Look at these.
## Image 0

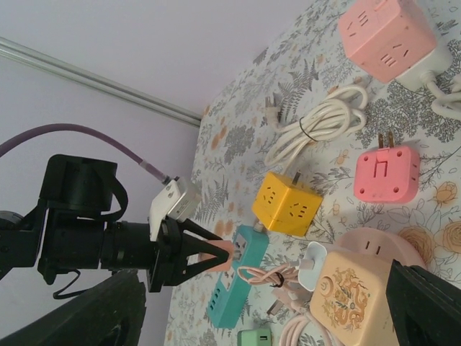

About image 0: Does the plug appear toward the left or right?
right

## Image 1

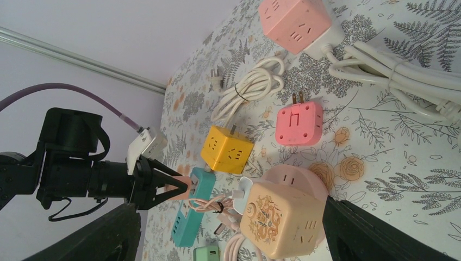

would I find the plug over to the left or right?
right

